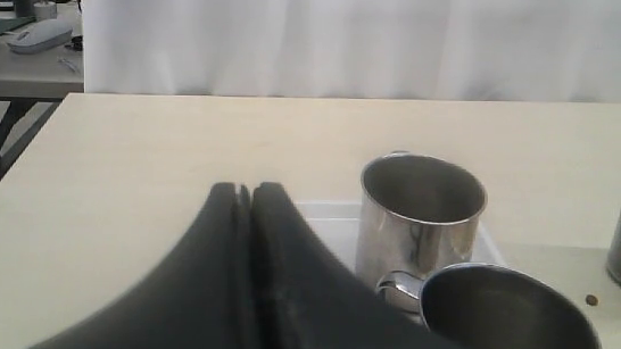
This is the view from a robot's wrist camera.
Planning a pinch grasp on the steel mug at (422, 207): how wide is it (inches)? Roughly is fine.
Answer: 3 inches
